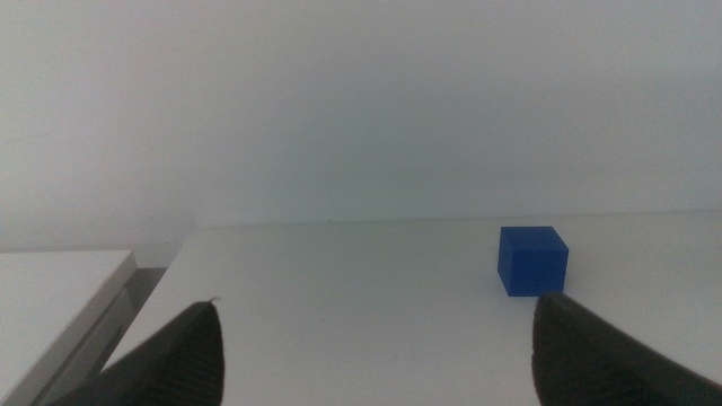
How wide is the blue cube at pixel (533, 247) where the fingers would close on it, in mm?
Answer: Around 62 millimeters, I'd say.
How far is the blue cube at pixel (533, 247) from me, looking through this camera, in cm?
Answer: 46.3 centimeters.
